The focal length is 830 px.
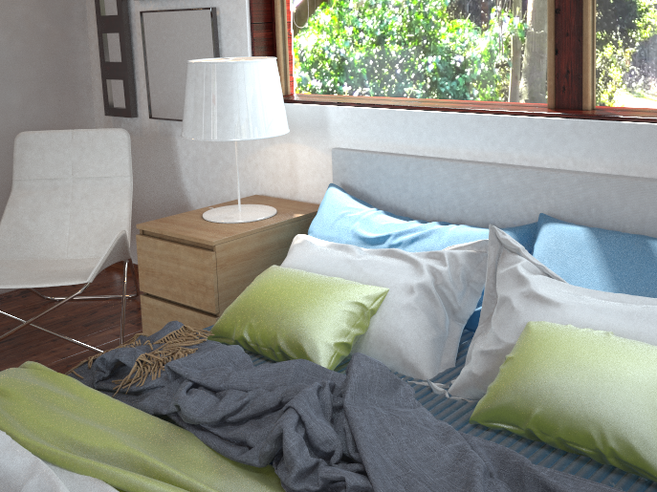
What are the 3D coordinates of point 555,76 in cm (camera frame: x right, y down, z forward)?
(74, -55, 267)

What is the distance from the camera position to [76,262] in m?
3.52

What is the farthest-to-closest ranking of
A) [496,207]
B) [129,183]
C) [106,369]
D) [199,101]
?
[129,183]
[199,101]
[496,207]
[106,369]

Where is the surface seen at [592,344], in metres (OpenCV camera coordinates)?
(0.58, 0.21, 1.86)

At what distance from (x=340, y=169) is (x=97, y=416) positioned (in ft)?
4.88

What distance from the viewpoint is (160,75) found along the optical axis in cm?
377

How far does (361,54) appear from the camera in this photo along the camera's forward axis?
319 cm

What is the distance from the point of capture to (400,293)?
2.35 meters

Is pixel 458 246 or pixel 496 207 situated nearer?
pixel 458 246

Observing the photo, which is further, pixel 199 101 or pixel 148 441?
pixel 199 101

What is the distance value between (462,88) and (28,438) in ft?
5.97

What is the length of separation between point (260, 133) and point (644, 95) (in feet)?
4.22

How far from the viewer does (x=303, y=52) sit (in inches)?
133

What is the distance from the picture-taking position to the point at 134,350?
2209 mm

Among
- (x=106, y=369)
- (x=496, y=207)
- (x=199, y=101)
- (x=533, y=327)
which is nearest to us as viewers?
(x=533, y=327)

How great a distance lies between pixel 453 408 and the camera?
2066mm

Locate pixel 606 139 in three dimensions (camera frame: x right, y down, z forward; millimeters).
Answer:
(836, -317, 2470)

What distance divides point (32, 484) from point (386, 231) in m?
1.39

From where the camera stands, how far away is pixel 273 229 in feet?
9.92

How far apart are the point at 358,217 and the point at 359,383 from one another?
1168mm

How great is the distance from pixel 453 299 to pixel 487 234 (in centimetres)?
32

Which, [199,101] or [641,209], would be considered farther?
[199,101]

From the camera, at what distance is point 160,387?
208 cm
